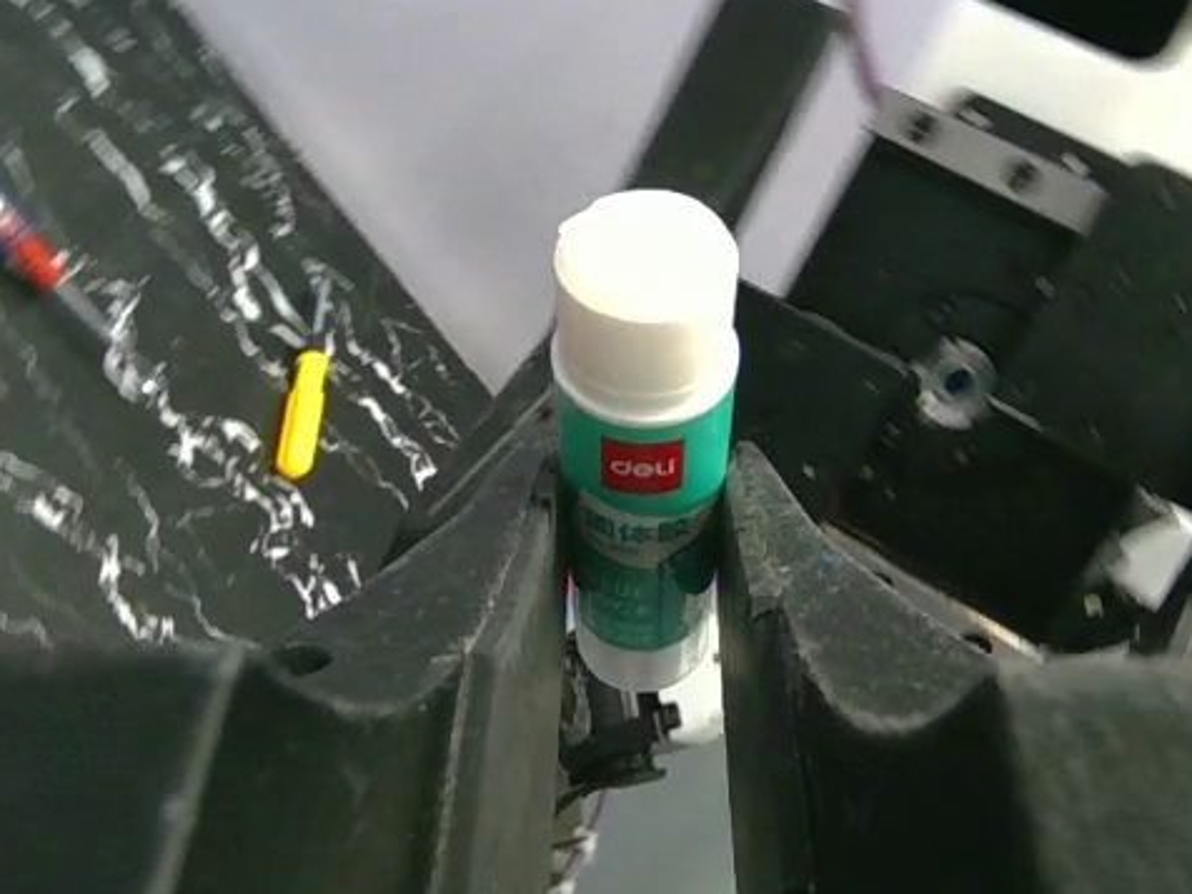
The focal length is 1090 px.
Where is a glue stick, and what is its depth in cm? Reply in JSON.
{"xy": [644, 251], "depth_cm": 10.3}
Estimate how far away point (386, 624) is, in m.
0.08
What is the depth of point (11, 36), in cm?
59.5
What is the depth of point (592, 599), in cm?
13.6
